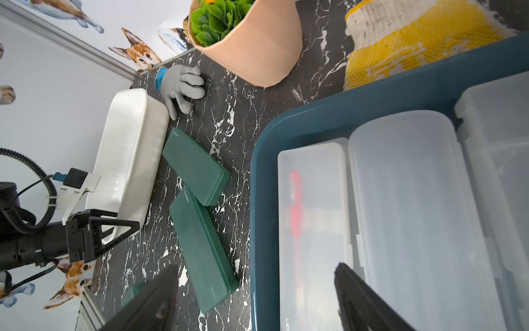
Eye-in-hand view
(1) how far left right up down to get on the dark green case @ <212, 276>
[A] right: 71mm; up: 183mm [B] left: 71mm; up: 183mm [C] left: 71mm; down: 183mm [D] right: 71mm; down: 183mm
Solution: [C]
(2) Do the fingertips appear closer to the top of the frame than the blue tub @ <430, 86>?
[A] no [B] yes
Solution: [A]
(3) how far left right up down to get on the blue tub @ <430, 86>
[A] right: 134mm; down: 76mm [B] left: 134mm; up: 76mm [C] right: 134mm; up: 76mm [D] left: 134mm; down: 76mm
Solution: [C]
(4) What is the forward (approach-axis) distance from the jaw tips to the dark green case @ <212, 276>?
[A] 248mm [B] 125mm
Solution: [B]
